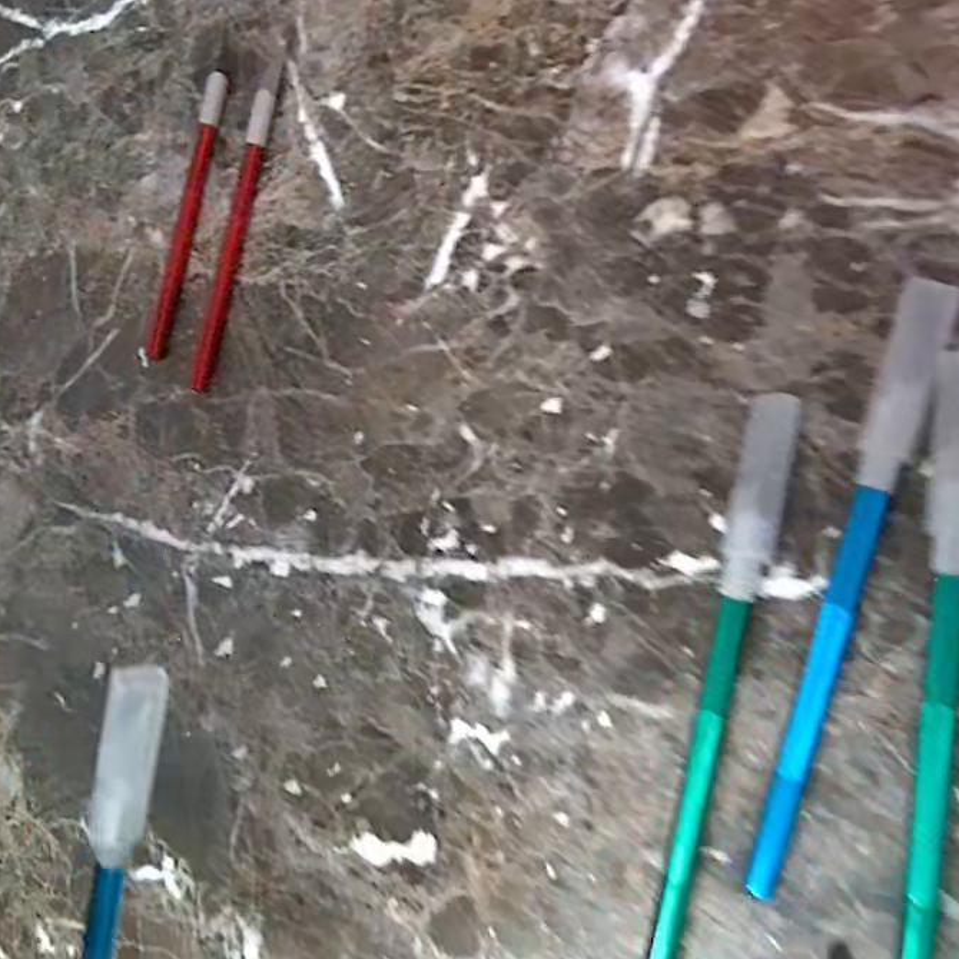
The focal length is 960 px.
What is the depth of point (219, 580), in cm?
36.0
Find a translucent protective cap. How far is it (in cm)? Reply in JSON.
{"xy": [922, 328], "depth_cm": 22.8}
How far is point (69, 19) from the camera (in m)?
0.49
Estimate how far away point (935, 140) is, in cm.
24.1
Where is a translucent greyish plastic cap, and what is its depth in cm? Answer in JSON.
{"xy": [779, 412], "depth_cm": 24.5}
